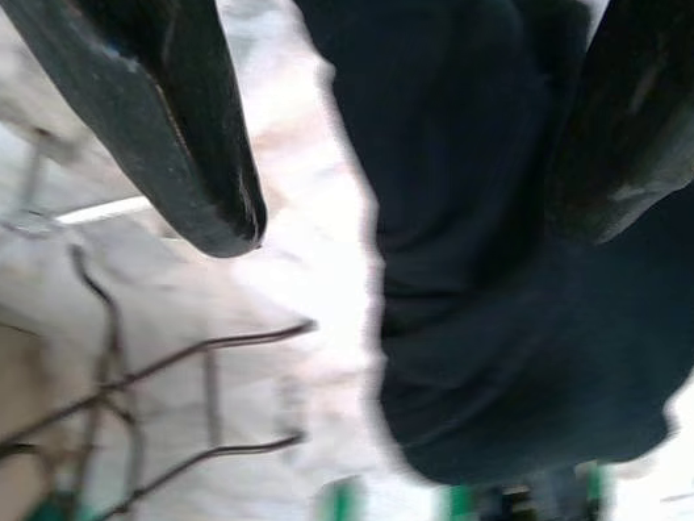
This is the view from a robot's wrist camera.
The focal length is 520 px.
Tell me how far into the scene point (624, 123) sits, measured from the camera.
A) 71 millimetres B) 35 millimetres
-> A
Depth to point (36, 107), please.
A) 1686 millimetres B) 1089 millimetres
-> B
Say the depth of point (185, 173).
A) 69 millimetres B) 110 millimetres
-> A
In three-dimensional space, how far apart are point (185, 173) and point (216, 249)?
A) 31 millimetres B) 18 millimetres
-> A
